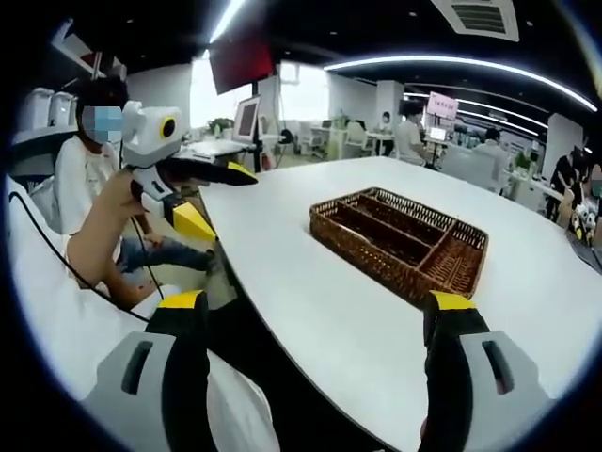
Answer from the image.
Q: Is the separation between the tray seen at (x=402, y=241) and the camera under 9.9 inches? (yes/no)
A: no
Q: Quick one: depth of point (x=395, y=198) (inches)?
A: 20.4 inches
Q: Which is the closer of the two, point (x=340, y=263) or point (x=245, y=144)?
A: point (x=340, y=263)
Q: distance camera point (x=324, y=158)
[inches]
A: 171.7 inches
